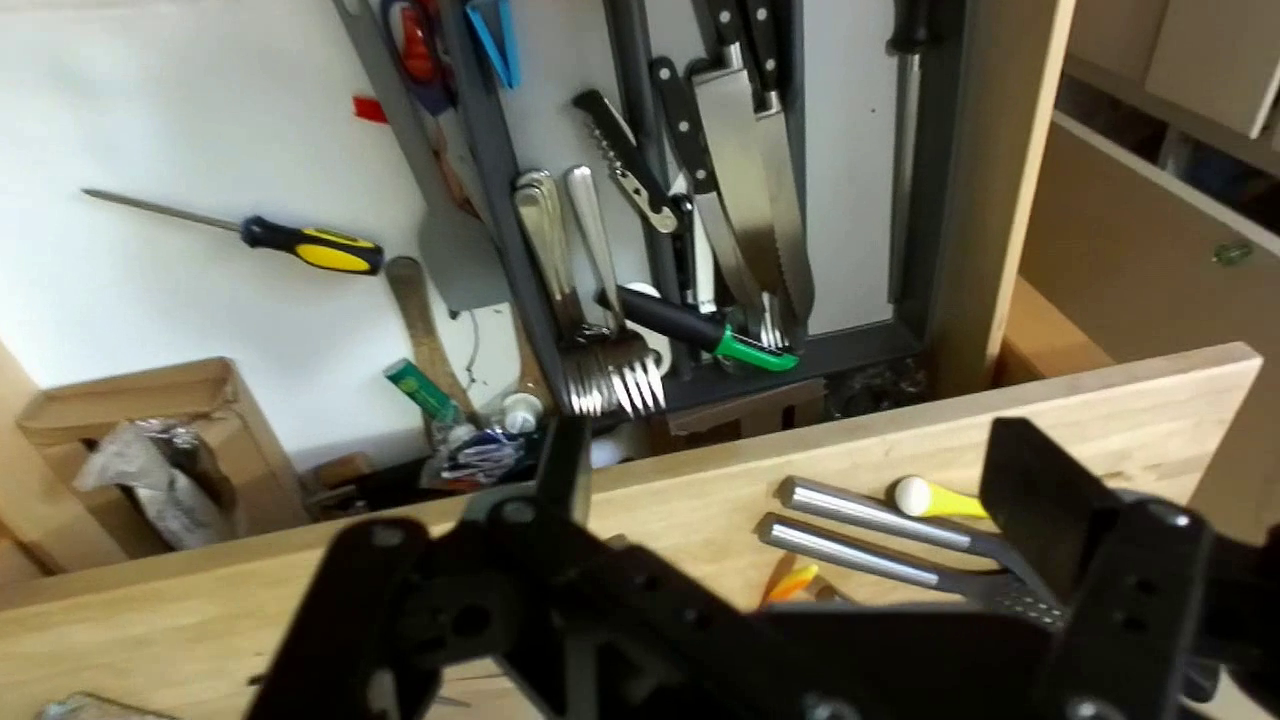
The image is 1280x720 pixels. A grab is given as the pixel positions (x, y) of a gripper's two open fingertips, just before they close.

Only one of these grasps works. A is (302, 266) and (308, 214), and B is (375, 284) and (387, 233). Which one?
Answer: A

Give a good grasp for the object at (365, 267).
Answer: [[314, 271], [320, 215]]

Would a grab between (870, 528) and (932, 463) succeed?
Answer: Yes

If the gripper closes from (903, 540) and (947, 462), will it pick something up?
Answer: Yes

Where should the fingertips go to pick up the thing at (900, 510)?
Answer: [[873, 535], [945, 460]]

